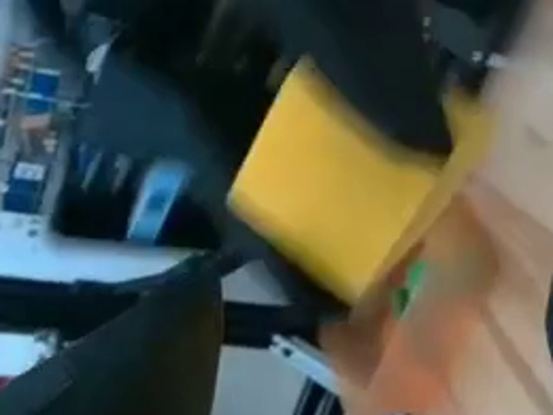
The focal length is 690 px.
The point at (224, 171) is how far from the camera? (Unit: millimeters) 140 mm
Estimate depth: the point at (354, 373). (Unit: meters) 0.605 m
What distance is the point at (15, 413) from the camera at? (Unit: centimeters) 6.4 cm
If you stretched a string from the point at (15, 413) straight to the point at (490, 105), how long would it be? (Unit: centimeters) 54.8 cm
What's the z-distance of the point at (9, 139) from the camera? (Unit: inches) 182.5 in
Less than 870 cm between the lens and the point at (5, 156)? yep
